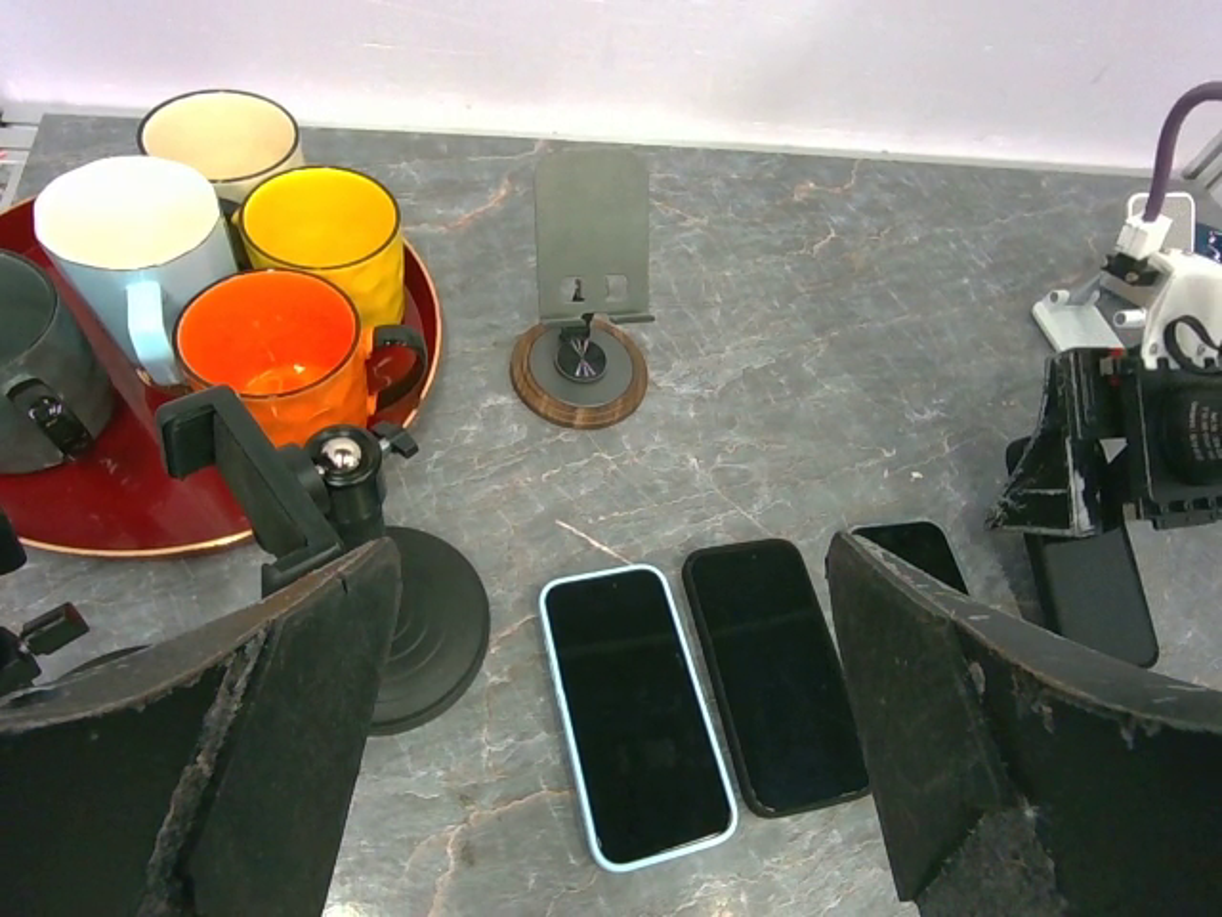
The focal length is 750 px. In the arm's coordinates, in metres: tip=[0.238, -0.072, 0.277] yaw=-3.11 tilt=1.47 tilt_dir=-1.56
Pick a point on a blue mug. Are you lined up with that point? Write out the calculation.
Blue mug: at (134, 228)
Going straight down, the gripper lands at: (523, 795)
Error right in the image ≈ -0.219 m
Error up in the image ≈ 0.234 m
Image right, in the arm's axes = (cos(yaw), sin(yaw)) = (cos(-3.11), sin(-3.11)) = (-1.000, -0.032)
Image up, in the arm's axes = (-sin(yaw), cos(yaw)) = (0.032, -1.000)
Move = error right * image right + error up * image up = -0.219 * (-1.000, -0.032) + 0.234 * (0.032, -1.000) = (0.226, -0.227) m
Goal = tip + move = (0.238, -0.072) + (0.226, -0.227) = (0.464, -0.299) m
Length of the move = sqrt(0.226^2 + (-0.227)^2) = 0.320 m
Lined up (within 0.02 m)? 0.320 >= 0.02, so no
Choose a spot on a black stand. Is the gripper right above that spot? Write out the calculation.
Black stand: at (312, 501)
Going straight down, the gripper lands at: (523, 795)
Error right in the image ≈ -0.081 m
Error up in the image ≈ 0.050 m
Image right, in the arm's axes = (cos(yaw), sin(yaw)) = (cos(-3.11), sin(-3.11)) = (-1.000, -0.032)
Image up, in the arm's axes = (-sin(yaw), cos(yaw)) = (0.032, -1.000)
Move = error right * image right + error up * image up = -0.081 * (-1.000, -0.032) + 0.050 * (0.032, -1.000) = (0.083, -0.047) m
Goal = tip + move = (0.238, -0.072) + (0.083, -0.047) = (0.321, -0.119) m
Length of the move = sqrt(0.083^2 + (-0.047)^2) = 0.095 m
Lined up (within 0.02 m)? 0.095 >= 0.02, so no
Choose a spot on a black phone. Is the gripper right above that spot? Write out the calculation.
Black phone: at (770, 650)
Going straight down, the gripper lands at: (523, 795)
Error right in the image ≈ 0.132 m
Error up in the image ≈ 0.078 m
Image right, in the arm's axes = (cos(yaw), sin(yaw)) = (cos(-3.11), sin(-3.11)) = (-1.000, -0.032)
Image up, in the arm's axes = (-sin(yaw), cos(yaw)) = (0.032, -1.000)
Move = error right * image right + error up * image up = 0.132 * (-1.000, -0.032) + 0.078 * (0.032, -1.000) = (-0.130, -0.082) m
Goal = tip + move = (0.238, -0.072) + (-0.130, -0.082) = (0.108, -0.154) m
Length of the move = sqrt((-0.130)^2 + (-0.082)^2) = 0.154 m
Lined up (within 0.02 m)? 0.154 >= 0.02, so no
